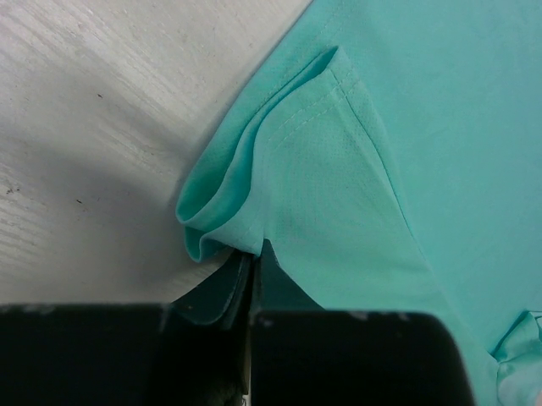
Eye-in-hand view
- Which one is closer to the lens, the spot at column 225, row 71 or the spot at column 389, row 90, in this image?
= spot at column 225, row 71
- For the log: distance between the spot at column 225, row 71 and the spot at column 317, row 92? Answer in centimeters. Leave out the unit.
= 4.4
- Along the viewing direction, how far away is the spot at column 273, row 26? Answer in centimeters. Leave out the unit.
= 13.3
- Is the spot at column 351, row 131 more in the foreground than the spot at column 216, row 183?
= No
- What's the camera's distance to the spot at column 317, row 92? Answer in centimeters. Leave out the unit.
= 14.9
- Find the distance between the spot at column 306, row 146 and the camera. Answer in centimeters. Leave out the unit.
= 15.3
